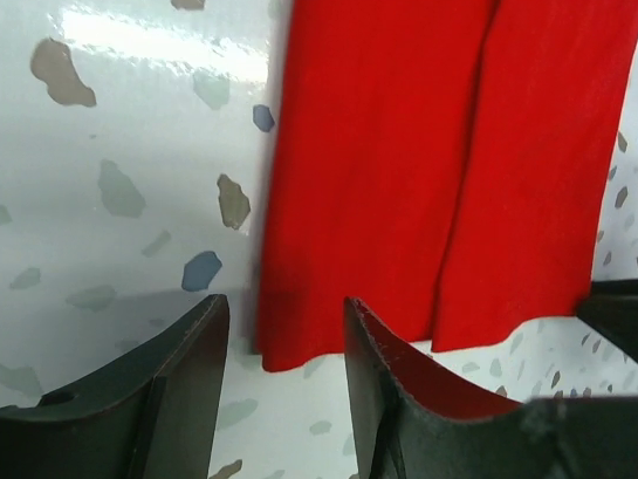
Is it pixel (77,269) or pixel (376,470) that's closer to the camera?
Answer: pixel (376,470)
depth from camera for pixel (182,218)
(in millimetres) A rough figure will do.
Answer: about 148 millimeters
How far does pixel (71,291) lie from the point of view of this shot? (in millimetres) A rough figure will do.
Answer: about 135 millimeters
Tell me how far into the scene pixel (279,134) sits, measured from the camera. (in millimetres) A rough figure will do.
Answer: about 158 millimeters
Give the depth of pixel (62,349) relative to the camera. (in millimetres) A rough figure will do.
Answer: about 138 millimeters
